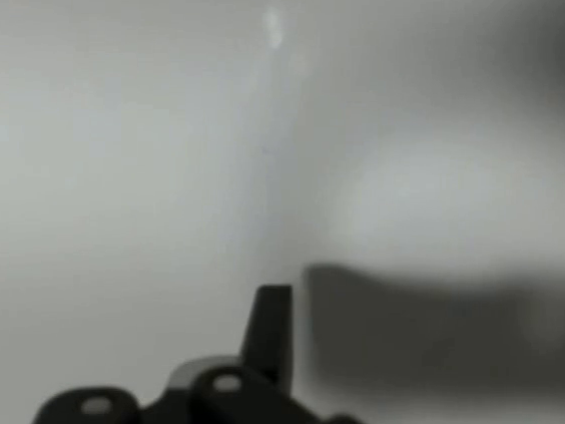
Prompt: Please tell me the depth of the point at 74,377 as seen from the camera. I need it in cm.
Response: 18.8 cm

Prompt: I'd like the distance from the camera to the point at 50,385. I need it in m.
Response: 0.188 m

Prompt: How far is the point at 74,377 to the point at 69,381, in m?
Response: 0.002 m

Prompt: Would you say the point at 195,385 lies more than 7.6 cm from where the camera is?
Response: Yes

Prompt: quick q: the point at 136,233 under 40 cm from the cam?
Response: Yes

